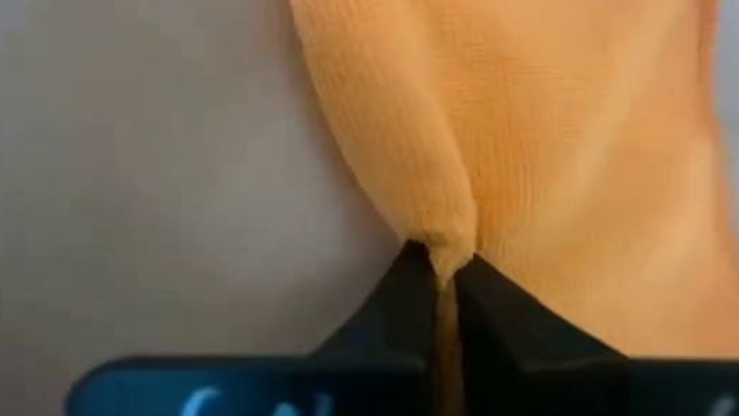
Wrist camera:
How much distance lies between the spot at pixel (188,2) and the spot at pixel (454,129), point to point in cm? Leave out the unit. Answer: 6.6
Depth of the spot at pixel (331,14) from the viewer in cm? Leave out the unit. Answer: 9.8
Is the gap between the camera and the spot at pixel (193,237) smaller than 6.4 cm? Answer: no
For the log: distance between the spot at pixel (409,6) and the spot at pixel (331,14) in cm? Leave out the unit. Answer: 2.4
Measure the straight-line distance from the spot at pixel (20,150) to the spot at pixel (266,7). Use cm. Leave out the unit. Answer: 5.2
